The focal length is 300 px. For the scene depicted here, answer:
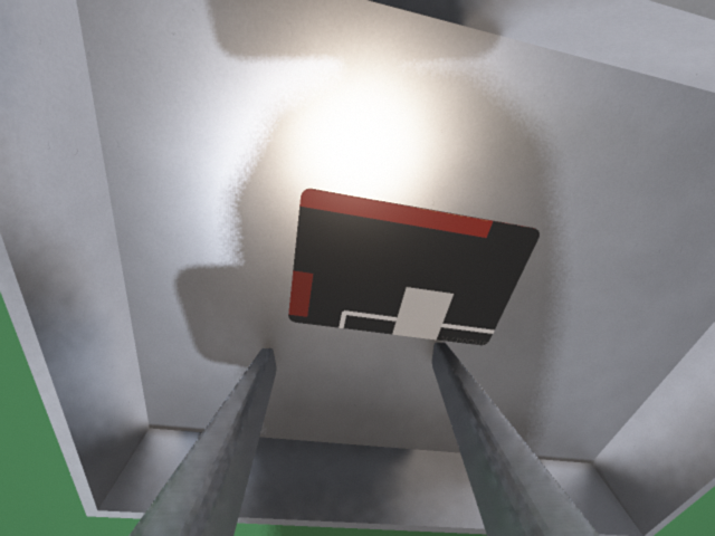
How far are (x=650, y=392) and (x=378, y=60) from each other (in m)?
0.197

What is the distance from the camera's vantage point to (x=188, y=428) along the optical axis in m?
0.146

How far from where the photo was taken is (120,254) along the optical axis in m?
0.104

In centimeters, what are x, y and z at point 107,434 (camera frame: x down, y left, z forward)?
(6.4, 9.5, 11.3)

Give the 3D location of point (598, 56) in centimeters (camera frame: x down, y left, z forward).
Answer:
(-5.8, -6.6, 8.1)

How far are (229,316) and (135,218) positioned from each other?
0.047 meters

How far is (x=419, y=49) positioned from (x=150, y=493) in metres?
0.188

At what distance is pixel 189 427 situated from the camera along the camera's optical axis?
5.73 inches

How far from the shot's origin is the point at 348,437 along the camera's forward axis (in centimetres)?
15.4

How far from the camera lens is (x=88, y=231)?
3.52 inches

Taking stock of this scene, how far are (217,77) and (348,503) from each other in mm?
169

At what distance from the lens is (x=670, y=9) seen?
53 millimetres

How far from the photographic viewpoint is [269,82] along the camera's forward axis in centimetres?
8.4

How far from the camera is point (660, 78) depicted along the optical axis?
88 millimetres

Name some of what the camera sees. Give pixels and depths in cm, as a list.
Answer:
- tray (387, 106): 8.8 cm
- card (403, 268): 11.1 cm
